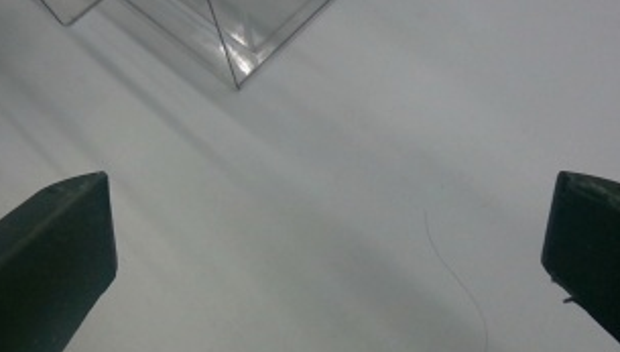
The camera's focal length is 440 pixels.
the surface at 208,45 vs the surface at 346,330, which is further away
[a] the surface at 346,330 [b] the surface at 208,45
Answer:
b
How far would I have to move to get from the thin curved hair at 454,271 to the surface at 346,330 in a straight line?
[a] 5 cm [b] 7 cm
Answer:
b
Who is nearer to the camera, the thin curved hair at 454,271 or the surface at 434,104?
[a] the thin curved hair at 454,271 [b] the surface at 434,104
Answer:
a
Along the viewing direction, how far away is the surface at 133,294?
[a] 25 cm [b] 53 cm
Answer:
a
